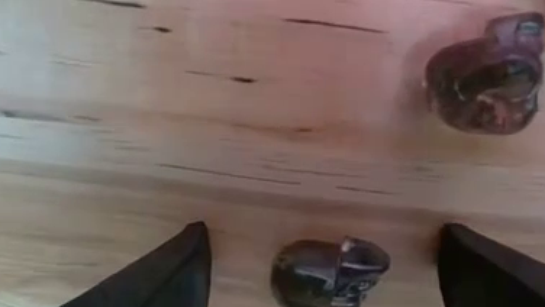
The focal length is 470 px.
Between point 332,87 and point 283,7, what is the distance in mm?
18

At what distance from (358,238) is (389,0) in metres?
0.050

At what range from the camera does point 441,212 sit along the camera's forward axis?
0.330 feet

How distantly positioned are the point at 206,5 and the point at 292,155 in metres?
0.034

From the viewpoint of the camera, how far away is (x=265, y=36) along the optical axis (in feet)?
0.301

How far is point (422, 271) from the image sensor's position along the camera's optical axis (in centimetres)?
10.5

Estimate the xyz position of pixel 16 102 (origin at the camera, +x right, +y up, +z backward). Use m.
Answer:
(-0.052, 0.011, -0.098)

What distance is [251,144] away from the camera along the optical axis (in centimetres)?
9.8

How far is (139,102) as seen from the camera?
97 mm

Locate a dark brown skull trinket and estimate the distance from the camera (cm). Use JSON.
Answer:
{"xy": [328, 283], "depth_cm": 10.0}

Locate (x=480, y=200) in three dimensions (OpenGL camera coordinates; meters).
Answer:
(0.045, -0.010, -0.099)

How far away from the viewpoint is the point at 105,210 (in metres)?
0.104

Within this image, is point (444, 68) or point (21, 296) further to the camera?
point (21, 296)

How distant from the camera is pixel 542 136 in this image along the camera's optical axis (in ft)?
0.311

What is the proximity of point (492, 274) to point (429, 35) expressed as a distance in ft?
0.150

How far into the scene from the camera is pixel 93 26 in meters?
0.093
